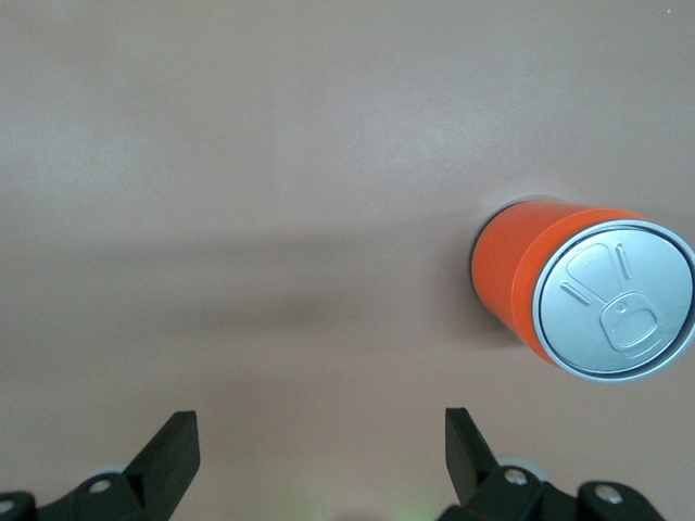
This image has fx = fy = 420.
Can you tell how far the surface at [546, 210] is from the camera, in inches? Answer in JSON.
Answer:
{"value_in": 19.1}
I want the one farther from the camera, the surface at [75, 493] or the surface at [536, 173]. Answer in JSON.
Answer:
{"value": "surface at [536, 173]"}
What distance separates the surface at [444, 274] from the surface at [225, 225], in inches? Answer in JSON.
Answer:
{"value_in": 12.8}
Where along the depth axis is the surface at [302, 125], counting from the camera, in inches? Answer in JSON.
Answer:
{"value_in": 22.7}
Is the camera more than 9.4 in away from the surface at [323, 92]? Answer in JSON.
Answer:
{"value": true}
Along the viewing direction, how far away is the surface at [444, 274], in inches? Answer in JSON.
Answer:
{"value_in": 24.0}
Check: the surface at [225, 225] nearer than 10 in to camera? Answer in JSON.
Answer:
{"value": false}
